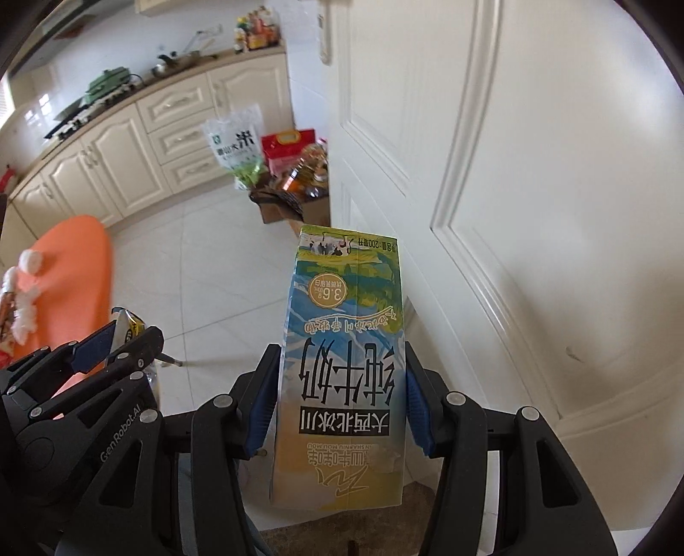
depth of the spot at 448,492 = 4.3 cm
viewer distance to the milk carton at 342,368 = 9.7 cm
farther target (the spot at 324,121, the spot at 214,281) = the spot at 214,281
straight-line distance the spot at 324,121 to the milk carton at 342,368 = 99.9 cm
